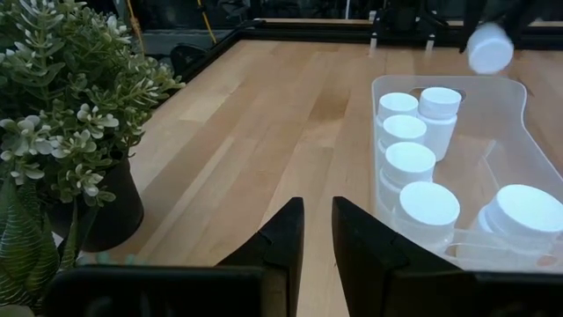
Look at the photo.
- Let me check the distance from the plant at <83, 88> to the bottle at <427, 210>.
(A) 38.7 cm
(B) 21.9 cm
- (B)
- Could you tell me the width of the cap at <441, 99>?
(A) 2.4 cm
(B) 1.6 cm
(C) 3.6 cm
(D) 5.4 cm
- (C)
